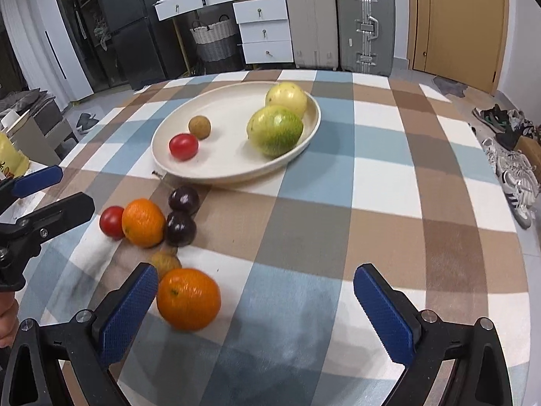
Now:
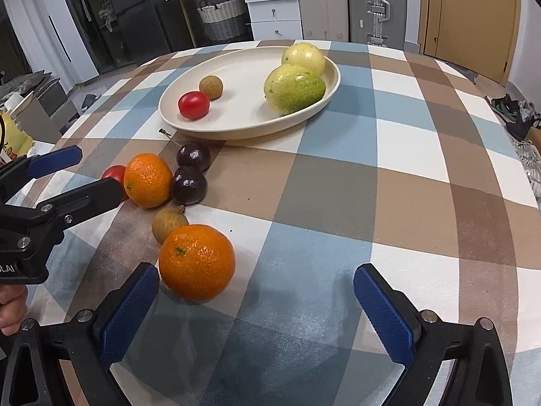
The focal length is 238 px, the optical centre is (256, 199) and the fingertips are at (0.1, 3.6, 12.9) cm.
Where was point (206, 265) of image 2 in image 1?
[196, 304]
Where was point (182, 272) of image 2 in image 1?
[176, 309]
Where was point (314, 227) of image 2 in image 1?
[291, 267]
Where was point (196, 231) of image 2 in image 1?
[187, 274]
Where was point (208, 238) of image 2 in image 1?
[197, 281]
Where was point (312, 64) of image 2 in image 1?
[293, 104]
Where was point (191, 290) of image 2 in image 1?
[184, 323]
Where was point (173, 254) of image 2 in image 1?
[169, 295]
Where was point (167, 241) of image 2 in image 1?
[163, 282]
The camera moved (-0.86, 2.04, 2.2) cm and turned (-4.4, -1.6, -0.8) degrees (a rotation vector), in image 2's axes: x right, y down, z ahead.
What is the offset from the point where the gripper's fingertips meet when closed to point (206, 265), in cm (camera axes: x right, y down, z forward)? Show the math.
In image 1: (196, 304)
Lens distortion: too large to triangulate
Depth ≈ 12.3 cm
Right of the camera ≈ -2.7 cm
Down from the camera ≈ 3.6 cm
Offset = (right, down, depth) - fingertips = (-2.7, 3.6, 12.3) - (0.1, 3.6, 12.9) = (-2.8, 0.0, -0.6) cm
Between the fingers? maybe
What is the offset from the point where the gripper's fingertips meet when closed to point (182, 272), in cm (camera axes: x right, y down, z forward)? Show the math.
In image 1: (176, 309)
Lens distortion: too large to triangulate
Depth ≈ 12.1 cm
Right of the camera ≈ -4.0 cm
Down from the camera ≈ 4.0 cm
Offset = (right, down, depth) - fingertips = (-4.0, 4.0, 12.1) - (0.1, 3.6, 12.9) = (-4.1, 0.4, -0.8) cm
Between the fingers? maybe
